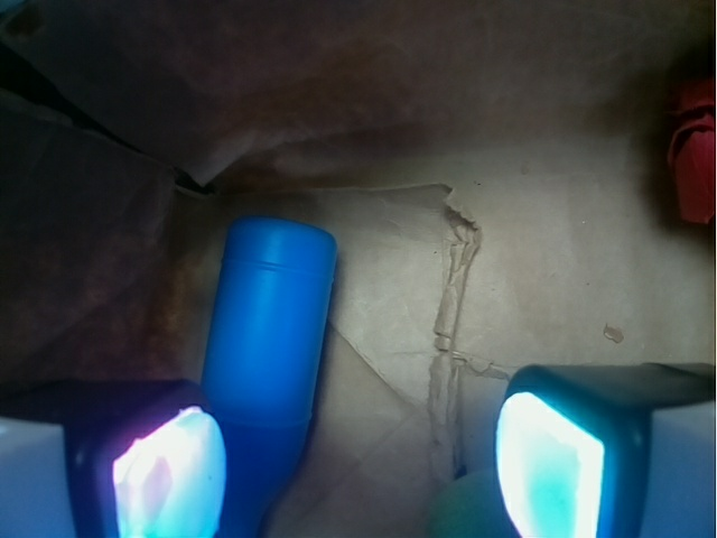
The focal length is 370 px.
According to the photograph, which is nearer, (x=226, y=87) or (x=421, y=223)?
(x=226, y=87)

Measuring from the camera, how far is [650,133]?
108 mm

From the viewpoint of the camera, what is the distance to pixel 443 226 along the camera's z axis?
0.122 meters

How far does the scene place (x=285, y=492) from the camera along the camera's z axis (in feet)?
0.388

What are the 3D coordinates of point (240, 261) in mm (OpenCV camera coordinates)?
(-28, -4, 104)

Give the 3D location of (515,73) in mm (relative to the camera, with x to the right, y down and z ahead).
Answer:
(51, -59, 104)

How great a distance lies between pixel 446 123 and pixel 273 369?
9.5 cm

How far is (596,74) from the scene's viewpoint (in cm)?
10.1

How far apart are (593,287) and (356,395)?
8.0cm

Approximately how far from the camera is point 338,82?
4.20 inches

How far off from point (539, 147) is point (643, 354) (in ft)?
0.235

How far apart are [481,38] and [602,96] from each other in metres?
0.044

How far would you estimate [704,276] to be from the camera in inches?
3.98

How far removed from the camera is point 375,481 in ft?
0.371

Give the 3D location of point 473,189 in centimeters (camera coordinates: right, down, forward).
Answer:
(4.4, -2.8, 12.2)

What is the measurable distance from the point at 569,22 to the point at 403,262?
0.081 metres

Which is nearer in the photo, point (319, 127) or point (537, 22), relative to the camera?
point (537, 22)

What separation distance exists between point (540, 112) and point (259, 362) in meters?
0.115

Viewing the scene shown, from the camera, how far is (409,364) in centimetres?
11.7

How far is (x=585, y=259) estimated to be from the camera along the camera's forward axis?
11.1cm

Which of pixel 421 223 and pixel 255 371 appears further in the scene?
pixel 421 223
